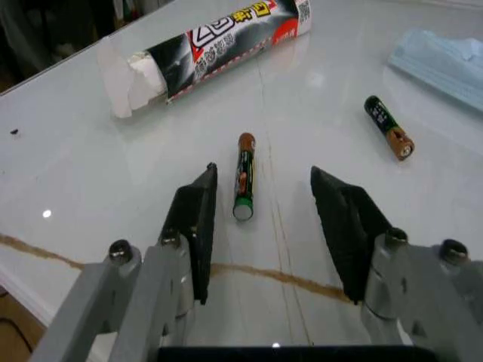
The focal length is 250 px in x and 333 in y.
Query: The battery at (x=245, y=167) length?
(A) 1.0cm (B) 2.2cm (C) 4.4cm (D) 0.5cm
Result: (C)
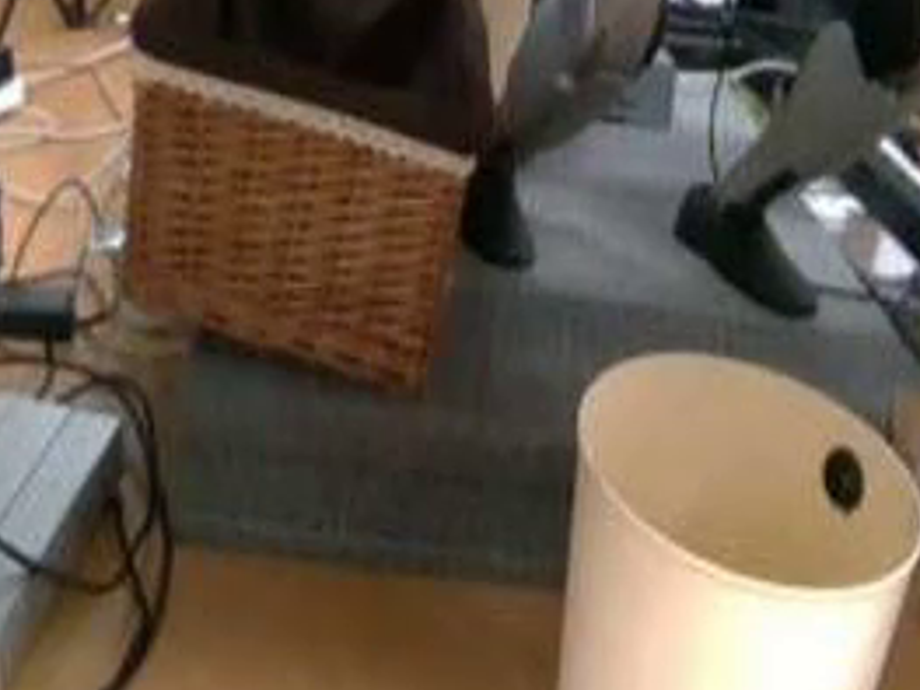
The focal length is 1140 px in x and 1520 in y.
Query: The wicker basket at (x=288, y=222) length?
(A) 17.9cm (B) 74.7cm (C) 46.4cm (D) 28.8cm
Result: (D)
